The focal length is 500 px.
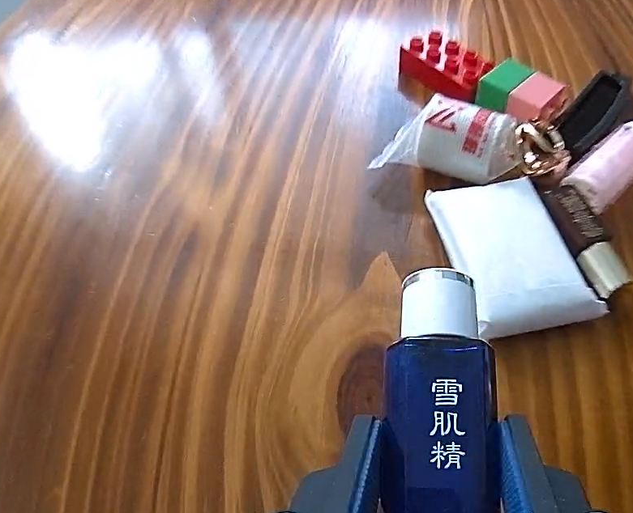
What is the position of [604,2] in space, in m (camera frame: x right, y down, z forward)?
(0.256, -0.255, 0.374)

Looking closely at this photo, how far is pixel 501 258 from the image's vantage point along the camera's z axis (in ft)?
0.639

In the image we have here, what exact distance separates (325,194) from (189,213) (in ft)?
0.236

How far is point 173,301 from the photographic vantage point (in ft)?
0.739

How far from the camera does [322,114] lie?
0.289m

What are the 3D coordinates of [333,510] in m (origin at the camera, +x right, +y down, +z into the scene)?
(0.001, 0.044, 0.079)

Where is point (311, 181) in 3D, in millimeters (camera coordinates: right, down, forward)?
(-3, -39, 257)

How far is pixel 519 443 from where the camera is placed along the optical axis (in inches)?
3.67

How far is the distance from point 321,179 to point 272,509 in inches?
6.34

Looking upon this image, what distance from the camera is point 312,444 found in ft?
0.588

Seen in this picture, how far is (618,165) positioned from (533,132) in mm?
46

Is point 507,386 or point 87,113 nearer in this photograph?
point 507,386

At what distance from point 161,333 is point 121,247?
0.061m

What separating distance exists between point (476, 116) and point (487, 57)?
12.9cm

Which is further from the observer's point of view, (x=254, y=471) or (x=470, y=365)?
(x=254, y=471)

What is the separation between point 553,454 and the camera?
16.2 cm

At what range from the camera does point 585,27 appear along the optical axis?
0.340 m

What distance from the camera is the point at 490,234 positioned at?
0.203 meters

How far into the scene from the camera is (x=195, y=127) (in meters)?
0.298

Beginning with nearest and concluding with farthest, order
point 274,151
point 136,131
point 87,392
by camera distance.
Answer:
1. point 87,392
2. point 274,151
3. point 136,131

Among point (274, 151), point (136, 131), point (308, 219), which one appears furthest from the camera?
point (136, 131)

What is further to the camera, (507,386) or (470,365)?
(507,386)

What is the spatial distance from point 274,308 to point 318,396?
0.045 metres
